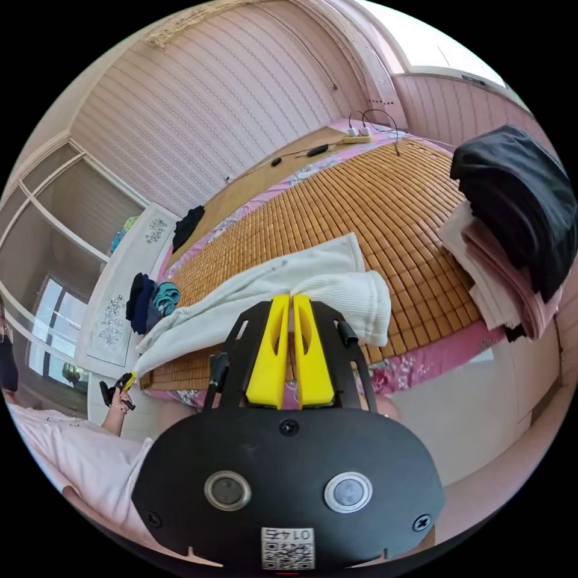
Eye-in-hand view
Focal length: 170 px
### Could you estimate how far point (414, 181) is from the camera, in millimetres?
Approximately 416 millimetres.

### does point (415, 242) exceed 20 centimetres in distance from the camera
yep

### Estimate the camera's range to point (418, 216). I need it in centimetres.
Around 36.6 centimetres.

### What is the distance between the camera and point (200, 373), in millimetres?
That's 538 millimetres.

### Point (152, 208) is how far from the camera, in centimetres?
The camera is 151.6 centimetres from point (152, 208).

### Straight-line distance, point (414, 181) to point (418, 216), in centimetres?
19.7 centimetres

